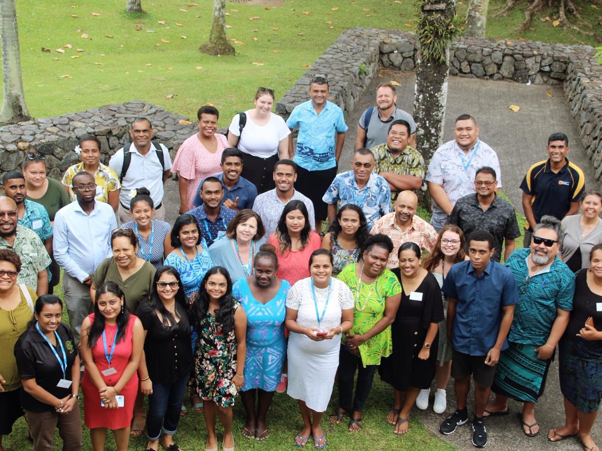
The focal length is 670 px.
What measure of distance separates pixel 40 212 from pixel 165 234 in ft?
3.74

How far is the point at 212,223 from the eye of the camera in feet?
20.1

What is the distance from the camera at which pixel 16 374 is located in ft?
15.7

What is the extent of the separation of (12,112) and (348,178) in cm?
741

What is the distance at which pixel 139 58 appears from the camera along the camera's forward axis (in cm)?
1543

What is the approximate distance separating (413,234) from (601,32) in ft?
49.2

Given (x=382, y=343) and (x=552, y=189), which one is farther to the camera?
(x=552, y=189)

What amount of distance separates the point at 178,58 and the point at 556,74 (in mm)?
8417

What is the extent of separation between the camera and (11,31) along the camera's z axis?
1099cm

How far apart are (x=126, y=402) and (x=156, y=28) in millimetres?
14254

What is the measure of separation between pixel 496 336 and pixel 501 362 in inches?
14.4

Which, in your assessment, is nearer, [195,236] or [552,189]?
[195,236]

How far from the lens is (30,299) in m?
4.87

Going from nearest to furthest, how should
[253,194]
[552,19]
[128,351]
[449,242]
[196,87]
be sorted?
[128,351] → [449,242] → [253,194] → [196,87] → [552,19]

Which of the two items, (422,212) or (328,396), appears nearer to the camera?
(328,396)

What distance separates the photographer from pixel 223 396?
5115 millimetres

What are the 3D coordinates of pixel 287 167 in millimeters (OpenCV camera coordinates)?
(-125, -536, 6187)

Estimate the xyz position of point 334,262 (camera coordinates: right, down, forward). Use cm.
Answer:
(29, 33, 588)

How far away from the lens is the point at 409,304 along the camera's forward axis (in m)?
5.34

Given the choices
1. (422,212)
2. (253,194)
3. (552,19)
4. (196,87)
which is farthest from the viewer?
(552,19)

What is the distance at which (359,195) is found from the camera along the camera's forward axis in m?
6.38

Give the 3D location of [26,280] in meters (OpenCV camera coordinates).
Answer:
(-2.22, 0.44, 5.38)

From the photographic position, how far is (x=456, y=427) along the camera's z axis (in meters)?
5.68
